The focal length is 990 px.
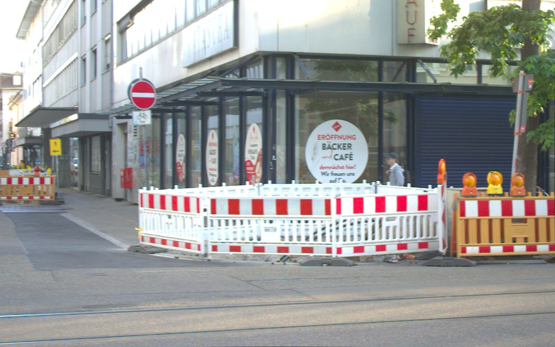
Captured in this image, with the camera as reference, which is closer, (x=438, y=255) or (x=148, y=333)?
(x=148, y=333)

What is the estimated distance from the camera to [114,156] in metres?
42.7

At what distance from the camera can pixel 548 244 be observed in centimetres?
1552

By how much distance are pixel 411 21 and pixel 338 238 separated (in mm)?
4914

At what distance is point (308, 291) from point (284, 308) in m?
1.54

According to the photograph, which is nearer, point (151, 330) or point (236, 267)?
point (151, 330)

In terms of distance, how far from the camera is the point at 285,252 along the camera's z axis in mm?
15582

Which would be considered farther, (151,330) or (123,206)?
(123,206)

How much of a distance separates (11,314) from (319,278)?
180 inches

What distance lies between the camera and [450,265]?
1509 cm

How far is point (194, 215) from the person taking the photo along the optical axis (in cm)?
1634

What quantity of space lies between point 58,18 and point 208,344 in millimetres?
63541

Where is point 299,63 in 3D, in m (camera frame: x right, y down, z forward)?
(0.48, -2.16, 20.30)

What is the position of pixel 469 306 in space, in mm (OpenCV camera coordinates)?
(2063, 1437, 10543)

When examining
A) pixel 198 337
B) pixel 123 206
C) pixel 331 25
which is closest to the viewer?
pixel 198 337

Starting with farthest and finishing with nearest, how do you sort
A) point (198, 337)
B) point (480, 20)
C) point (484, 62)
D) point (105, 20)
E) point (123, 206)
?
point (105, 20) > point (123, 206) > point (484, 62) > point (480, 20) > point (198, 337)

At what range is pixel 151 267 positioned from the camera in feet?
48.4

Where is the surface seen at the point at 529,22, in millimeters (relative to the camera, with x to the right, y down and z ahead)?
(4353, -2504, 16984)

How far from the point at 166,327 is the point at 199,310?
91cm

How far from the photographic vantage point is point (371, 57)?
20.7 m

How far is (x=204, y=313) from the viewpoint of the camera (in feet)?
32.6

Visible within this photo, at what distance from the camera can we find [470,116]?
21608 millimetres

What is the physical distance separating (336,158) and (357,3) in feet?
10.5
